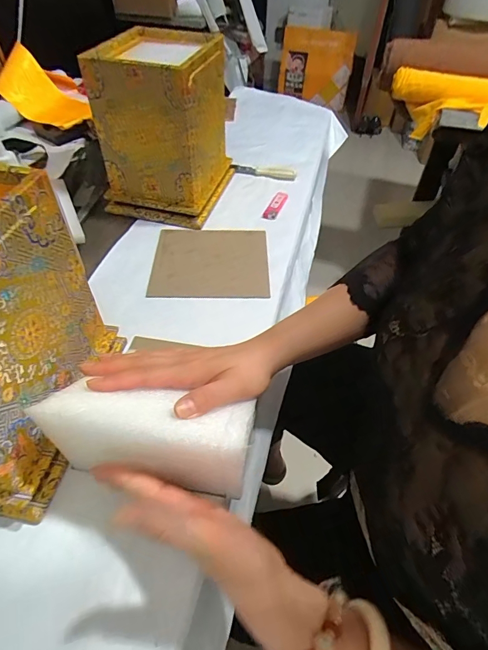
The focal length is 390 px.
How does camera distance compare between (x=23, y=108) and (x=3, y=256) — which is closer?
(x=3, y=256)

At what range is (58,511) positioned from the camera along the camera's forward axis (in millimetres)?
341

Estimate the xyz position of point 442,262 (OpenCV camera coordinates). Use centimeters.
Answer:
(14.8, -4.6, 28.7)

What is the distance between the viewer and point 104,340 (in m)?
0.436

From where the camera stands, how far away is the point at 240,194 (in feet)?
2.293

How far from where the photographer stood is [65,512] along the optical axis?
34.3cm

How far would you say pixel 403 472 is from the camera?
27.1cm

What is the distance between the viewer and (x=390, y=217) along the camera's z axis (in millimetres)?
1662

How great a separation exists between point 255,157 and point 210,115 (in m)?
0.208

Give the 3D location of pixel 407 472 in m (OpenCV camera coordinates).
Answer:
(0.114, 0.103, 0.266)

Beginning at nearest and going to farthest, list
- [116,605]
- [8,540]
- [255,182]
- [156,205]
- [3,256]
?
[3,256] → [116,605] → [8,540] → [156,205] → [255,182]

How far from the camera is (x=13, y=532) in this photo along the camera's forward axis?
33.1cm

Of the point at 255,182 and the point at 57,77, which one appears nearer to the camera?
the point at 255,182

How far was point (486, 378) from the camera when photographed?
0.221 m

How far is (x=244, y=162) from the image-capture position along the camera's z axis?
2.507 feet

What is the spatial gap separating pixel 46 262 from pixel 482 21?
7.911ft

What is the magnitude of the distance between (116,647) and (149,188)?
561mm

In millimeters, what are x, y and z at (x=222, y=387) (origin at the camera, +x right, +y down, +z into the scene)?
(-18, 53, 328)

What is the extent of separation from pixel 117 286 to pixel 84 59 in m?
0.292

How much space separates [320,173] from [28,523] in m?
0.774

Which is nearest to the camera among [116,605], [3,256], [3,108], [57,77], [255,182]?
[3,256]

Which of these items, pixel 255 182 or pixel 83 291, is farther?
pixel 255 182

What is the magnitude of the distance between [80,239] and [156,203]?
13.4 centimetres
